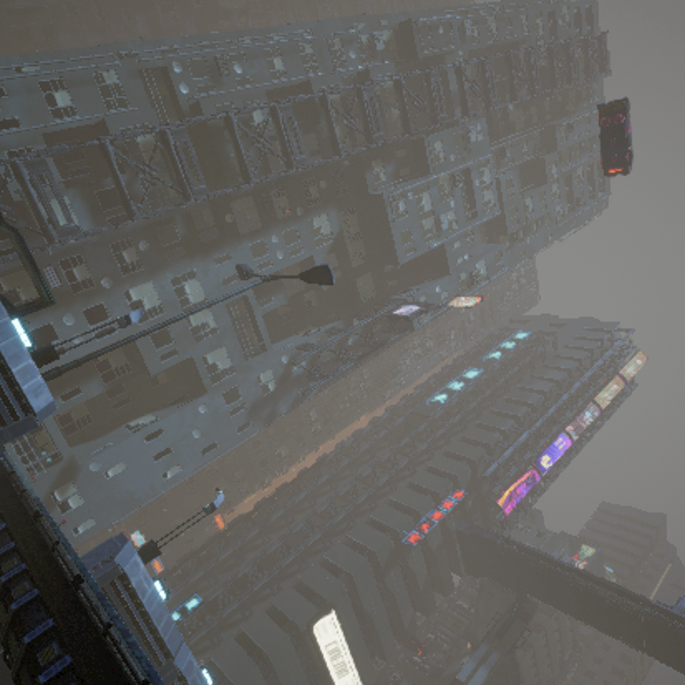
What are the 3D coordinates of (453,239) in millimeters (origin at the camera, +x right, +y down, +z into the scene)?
(10187, -9305, 48108)

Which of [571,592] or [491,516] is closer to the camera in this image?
[571,592]

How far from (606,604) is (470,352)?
37.3 m

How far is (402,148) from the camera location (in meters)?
44.8

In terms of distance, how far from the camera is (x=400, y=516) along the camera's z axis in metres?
50.0

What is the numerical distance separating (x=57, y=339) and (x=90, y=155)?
36.7 ft

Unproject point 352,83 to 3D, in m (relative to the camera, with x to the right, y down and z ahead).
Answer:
(0.88, -20.60, 42.79)

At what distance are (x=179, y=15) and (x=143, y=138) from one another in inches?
1717

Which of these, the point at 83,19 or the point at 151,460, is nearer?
the point at 151,460

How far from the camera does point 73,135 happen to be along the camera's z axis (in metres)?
32.0

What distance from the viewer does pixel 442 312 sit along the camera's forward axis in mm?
48194

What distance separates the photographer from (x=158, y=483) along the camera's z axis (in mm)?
35952

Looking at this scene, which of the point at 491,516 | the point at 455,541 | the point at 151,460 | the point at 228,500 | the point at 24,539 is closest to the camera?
the point at 24,539

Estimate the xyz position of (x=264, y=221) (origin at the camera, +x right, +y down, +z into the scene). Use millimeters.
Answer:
(-5577, -8742, 38933)

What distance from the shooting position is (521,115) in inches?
2277

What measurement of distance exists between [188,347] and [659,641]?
1631 inches

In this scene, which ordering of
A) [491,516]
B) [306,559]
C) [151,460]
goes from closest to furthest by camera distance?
[151,460] < [306,559] < [491,516]

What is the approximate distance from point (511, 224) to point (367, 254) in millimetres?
19802

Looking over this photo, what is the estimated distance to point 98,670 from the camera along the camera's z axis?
9132mm

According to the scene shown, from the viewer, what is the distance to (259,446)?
226 ft

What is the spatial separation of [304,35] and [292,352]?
25.1 metres

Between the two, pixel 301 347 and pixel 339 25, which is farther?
pixel 339 25

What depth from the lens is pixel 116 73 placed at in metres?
31.7
